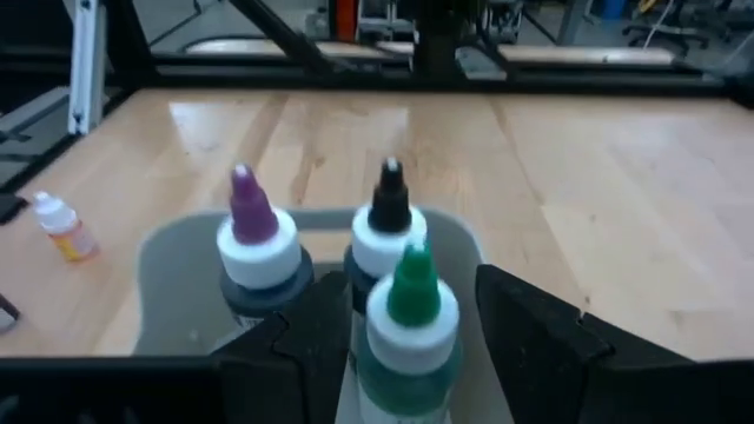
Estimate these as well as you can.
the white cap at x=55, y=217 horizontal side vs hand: left
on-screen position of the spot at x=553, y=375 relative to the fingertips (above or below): below
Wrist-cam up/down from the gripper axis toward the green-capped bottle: down
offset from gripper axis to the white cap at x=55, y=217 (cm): left 21; down 3
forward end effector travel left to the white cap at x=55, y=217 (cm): 12
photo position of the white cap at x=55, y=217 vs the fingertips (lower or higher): higher
